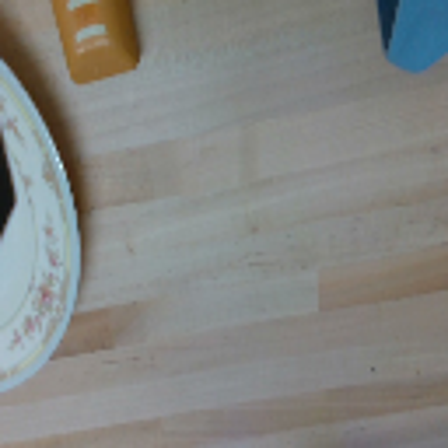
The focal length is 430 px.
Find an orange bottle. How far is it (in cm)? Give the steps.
Pixel: (99, 36)
Opposite edges: (63, 43), (130, 26)
Apparent size = √((130 - 63)² + (43 - 26)²) = 69 px
True size ≈ 4.6 cm
Depth = focal length · true size / apparent size = 430 · 4.6 / 69 = 28.7 cm
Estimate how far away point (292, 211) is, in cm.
35.4
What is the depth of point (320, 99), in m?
0.322
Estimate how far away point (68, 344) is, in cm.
40.2
